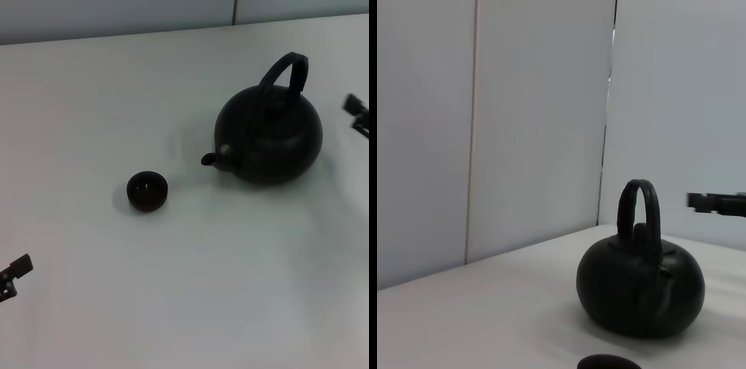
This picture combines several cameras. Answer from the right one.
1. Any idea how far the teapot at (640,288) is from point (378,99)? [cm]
Looks like 35.1 cm.
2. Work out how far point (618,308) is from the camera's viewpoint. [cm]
Maybe 46.6 cm.
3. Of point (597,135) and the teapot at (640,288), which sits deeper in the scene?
I think point (597,135).
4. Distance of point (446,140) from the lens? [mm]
It's roughly 619 mm from the lens.
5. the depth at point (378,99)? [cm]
It's roughly 52.6 cm from the lens.
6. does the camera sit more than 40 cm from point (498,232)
Yes.
